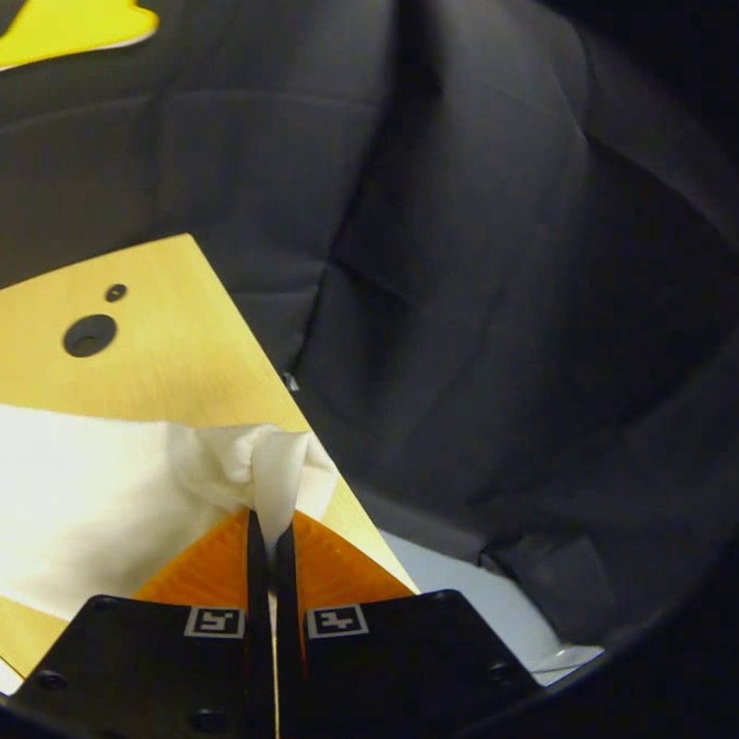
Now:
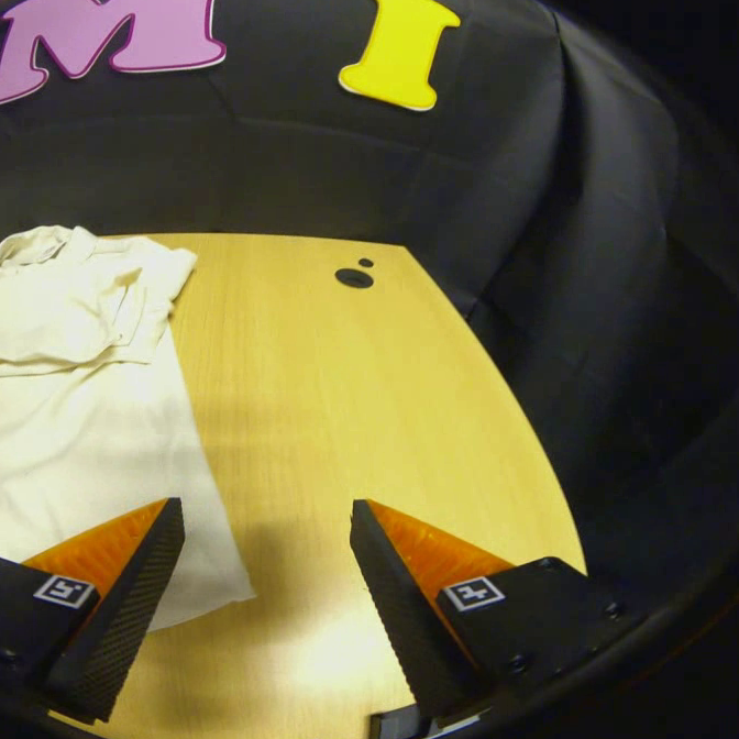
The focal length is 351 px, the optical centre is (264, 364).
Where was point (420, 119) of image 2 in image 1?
[140, 55]
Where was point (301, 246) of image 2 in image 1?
[36, 297]
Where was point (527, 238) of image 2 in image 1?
[379, 166]
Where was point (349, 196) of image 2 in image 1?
[68, 200]
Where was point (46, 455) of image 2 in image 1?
out of view
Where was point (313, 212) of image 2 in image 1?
[34, 241]
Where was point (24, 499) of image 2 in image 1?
out of view
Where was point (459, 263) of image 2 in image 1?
[284, 227]
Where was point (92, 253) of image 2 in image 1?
out of view
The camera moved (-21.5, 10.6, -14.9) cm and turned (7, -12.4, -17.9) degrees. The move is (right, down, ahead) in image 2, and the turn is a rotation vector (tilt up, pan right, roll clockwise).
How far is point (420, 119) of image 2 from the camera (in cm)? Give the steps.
Same point in image 1: (140, 55)
Lens distortion: too large to triangulate
Depth by eye ≈ 37.9 cm
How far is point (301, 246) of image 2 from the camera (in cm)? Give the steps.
Same point in image 1: (36, 297)
Lens distortion: too large to triangulate
Depth by eye ≈ 53.9 cm
